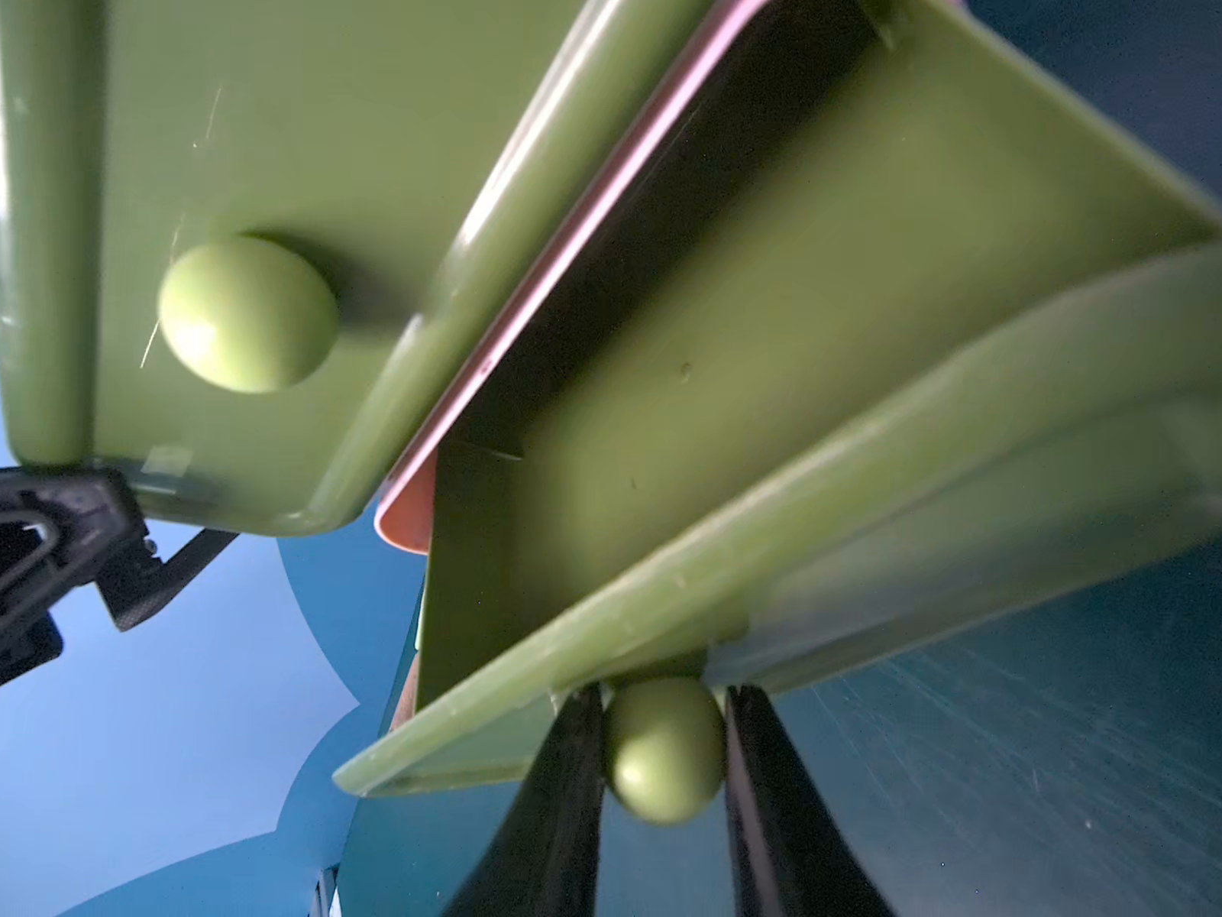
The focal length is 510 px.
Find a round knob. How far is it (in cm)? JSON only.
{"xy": [245, 303], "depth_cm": 7.6}
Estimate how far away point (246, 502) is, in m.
0.138
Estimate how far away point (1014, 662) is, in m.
0.148
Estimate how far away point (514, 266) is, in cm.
9.1
